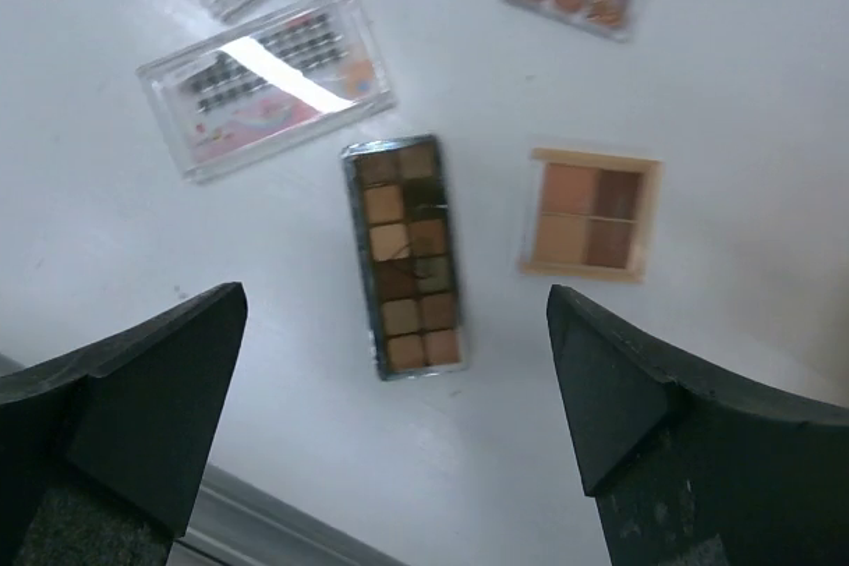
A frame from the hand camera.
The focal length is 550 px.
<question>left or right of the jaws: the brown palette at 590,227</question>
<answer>right</answer>
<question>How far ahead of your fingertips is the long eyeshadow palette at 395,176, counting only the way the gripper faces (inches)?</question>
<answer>5.0</answer>
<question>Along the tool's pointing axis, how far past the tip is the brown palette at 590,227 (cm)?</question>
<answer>11.2</answer>
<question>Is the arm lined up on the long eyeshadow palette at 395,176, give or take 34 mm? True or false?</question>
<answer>false</answer>
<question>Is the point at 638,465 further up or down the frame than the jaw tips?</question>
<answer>down</answer>
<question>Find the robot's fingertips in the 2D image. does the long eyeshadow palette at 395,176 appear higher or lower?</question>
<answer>higher</answer>
